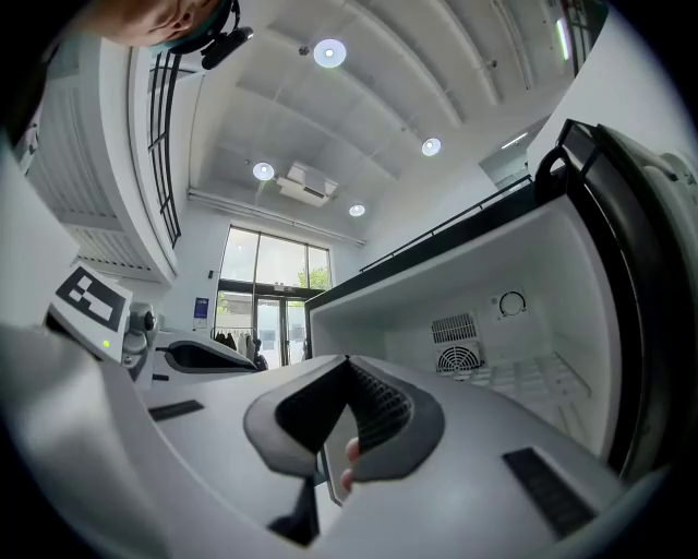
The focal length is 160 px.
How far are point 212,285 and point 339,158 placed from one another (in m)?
4.587

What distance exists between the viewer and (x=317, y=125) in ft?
9.998

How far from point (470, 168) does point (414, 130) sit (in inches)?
73.43

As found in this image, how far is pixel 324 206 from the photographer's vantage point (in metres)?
5.404

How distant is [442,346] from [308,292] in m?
4.697

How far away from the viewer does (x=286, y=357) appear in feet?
12.508

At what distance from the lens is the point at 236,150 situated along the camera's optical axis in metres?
3.059

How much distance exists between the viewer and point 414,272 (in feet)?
0.504

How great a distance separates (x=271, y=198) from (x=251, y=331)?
12.096ft

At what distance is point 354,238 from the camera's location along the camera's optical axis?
588.8cm

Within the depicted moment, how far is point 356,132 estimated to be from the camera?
343.9 centimetres

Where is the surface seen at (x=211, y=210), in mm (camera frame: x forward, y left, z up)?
(3457, 3715, 1777)

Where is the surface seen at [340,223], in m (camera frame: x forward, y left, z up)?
(5.834, 0.333, 1.945)

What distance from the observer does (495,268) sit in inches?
6.54

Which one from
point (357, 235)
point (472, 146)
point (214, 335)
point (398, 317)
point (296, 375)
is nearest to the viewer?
point (296, 375)

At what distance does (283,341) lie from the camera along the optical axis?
12.848 feet

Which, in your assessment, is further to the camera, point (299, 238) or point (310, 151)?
point (299, 238)

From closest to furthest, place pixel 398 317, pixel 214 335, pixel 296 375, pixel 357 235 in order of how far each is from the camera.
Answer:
1. pixel 296 375
2. pixel 398 317
3. pixel 214 335
4. pixel 357 235

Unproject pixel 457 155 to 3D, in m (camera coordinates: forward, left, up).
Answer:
(3.498, -3.004, 3.382)

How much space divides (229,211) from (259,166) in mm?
1490

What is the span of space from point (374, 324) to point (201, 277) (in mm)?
4261

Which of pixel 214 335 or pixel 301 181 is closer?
pixel 214 335

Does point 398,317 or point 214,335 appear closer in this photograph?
point 398,317
